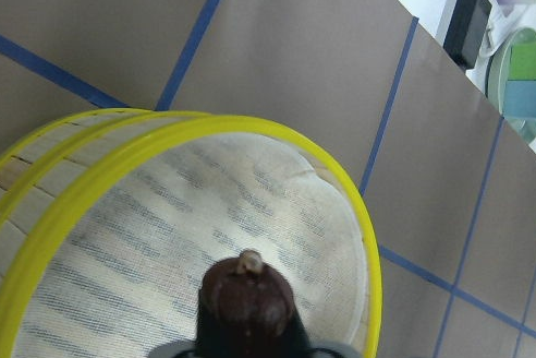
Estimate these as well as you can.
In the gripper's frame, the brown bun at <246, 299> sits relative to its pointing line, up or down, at 0.7 in up.
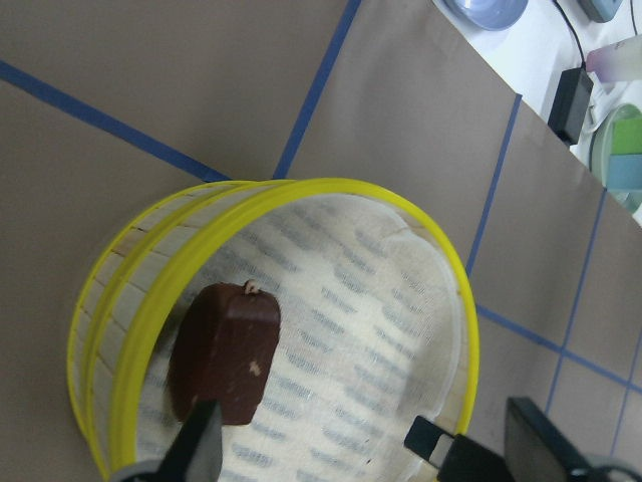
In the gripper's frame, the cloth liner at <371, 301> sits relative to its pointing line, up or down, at 0.3 in up.
